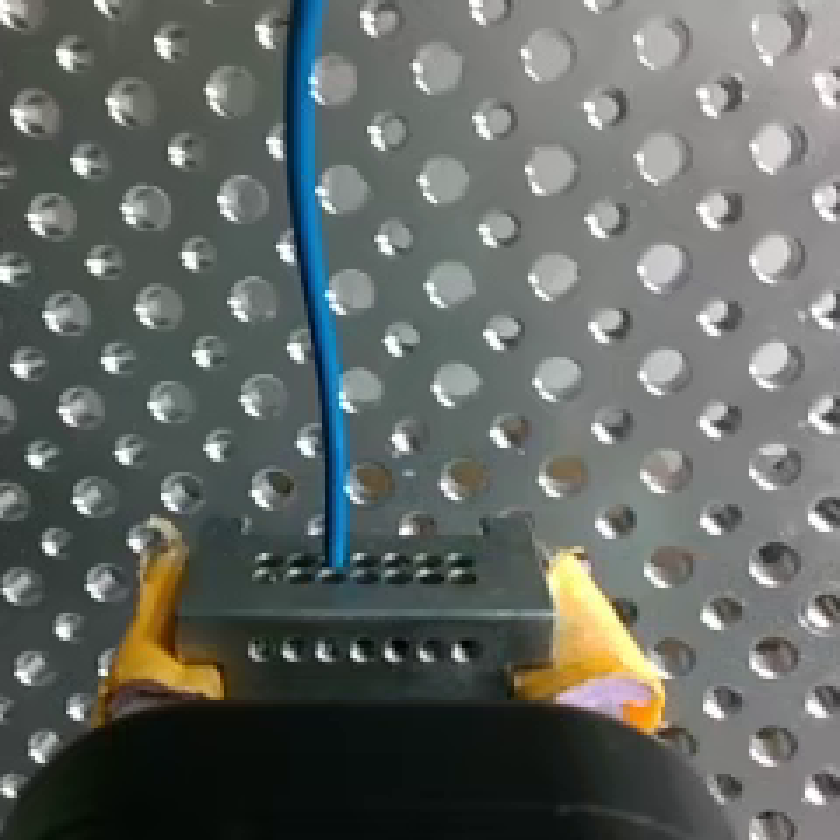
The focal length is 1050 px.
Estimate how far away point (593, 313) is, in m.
0.204
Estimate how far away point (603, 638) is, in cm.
11.8
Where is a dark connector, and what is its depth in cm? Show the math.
Position in the image: (358, 607)
Edge pixels: (180, 609), (551, 609)
Apparent size = 551 - 180 = 371 px
Physical size: about 4.0 cm
Depth = focal length * physical size / apparent size = 1050 * 4.0 / 371 = 11.3 cm
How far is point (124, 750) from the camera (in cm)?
8.3
